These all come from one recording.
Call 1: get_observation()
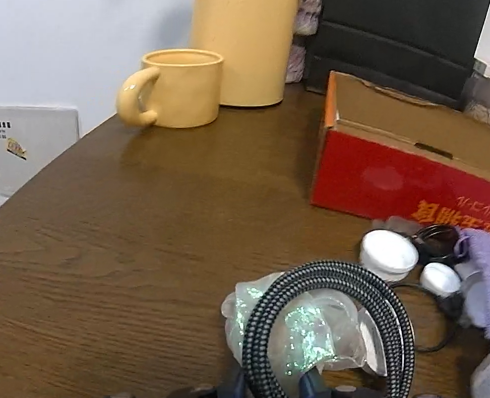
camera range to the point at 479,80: 20 inches.
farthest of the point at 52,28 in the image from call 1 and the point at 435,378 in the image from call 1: The point at 52,28 in the image from call 1.
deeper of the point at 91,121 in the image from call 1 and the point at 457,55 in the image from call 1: The point at 91,121 in the image from call 1.
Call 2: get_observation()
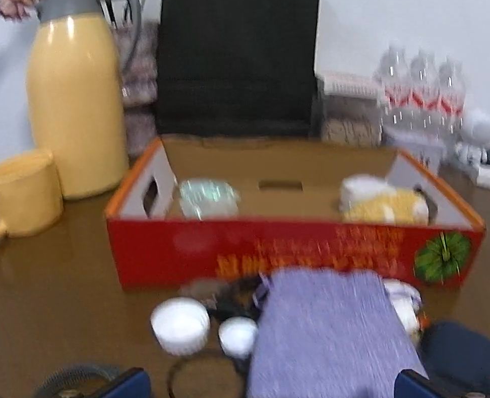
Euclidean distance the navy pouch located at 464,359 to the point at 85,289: 12 inches.
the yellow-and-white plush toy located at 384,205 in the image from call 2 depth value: 14 inches.
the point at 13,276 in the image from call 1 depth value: 9 inches.
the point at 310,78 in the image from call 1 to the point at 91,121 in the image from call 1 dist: 22 inches.
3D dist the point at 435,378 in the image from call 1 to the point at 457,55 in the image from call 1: 21 inches.
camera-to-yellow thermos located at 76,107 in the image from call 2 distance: 18 inches.
